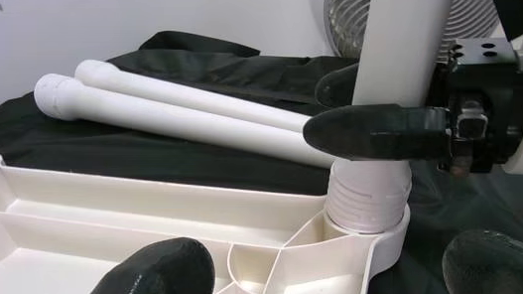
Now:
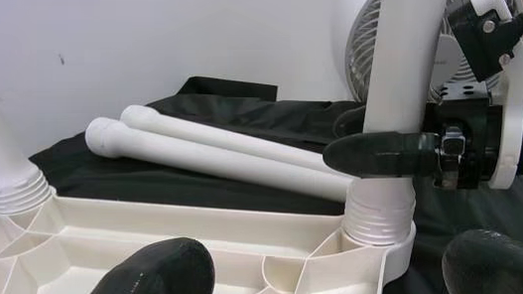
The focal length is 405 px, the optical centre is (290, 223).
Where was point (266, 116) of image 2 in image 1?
[239, 73]
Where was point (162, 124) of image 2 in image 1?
[123, 82]
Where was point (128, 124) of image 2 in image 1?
[84, 82]
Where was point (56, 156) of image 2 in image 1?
[1, 118]
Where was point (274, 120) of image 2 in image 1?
[248, 77]
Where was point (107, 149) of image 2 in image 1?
[61, 110]
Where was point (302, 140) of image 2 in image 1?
[278, 99]
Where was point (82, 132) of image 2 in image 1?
[31, 91]
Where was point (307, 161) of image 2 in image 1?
[284, 122]
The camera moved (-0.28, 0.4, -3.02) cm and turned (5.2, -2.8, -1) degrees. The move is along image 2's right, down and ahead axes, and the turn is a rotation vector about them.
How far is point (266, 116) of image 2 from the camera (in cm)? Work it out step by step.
Match in image 1: (239, 73)
Lens distortion: small
Corrected for the turn = (239, 73) rotated by (-5.2, 2.8, 1) degrees = (262, 113)
Shift in x = 262 - 266 = -4 px, too small to triangulate
Estimated depth ≈ 53.9 cm
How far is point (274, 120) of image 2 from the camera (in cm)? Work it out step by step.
Match in image 1: (248, 77)
Lens distortion: small
Corrected for the turn = (248, 77) rotated by (-5.2, 2.8, 1) degrees = (271, 117)
Shift in x = 271 - 274 = -3 px, too small to triangulate
Estimated depth ≈ 52.6 cm
